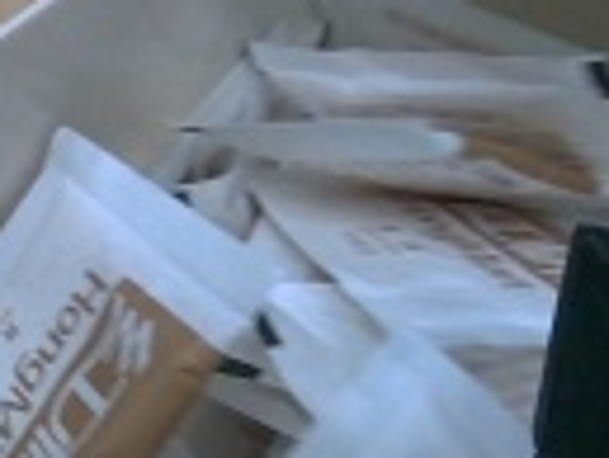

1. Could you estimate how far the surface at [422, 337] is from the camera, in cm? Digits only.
13.8
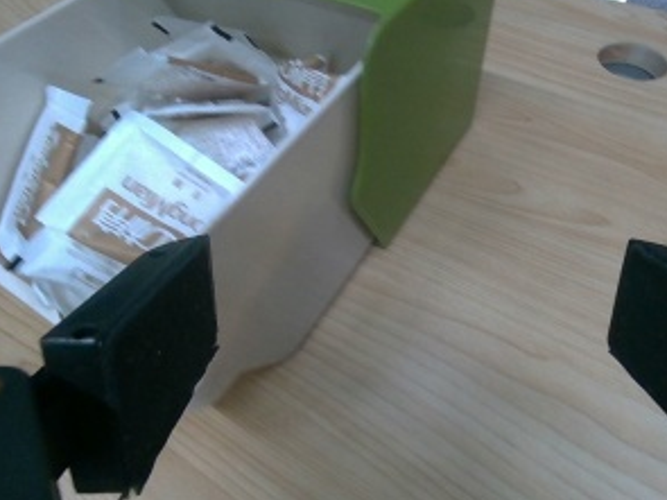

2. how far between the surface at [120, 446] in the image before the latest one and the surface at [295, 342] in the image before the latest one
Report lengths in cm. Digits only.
2.7
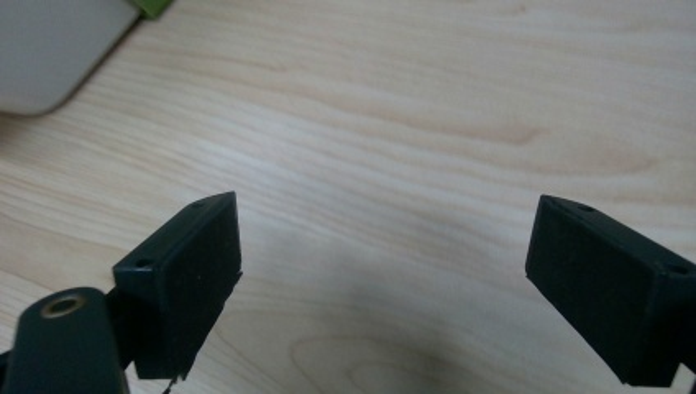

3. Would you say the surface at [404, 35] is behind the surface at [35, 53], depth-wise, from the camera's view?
yes
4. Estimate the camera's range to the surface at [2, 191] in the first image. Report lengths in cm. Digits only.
15.6
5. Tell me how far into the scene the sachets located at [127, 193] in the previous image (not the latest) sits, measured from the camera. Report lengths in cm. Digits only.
16.8
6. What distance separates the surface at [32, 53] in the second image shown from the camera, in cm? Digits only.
20.5
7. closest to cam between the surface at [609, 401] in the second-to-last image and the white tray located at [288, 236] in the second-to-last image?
white tray located at [288, 236] in the second-to-last image
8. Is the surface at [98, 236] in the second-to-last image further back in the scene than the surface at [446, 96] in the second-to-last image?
no
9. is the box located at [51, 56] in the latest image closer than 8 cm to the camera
no
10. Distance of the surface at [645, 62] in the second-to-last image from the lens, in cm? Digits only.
35.1
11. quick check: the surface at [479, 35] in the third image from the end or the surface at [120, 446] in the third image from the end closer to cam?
surface at [120, 446] in the third image from the end
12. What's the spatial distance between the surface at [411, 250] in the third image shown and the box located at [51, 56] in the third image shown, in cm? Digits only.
19.1
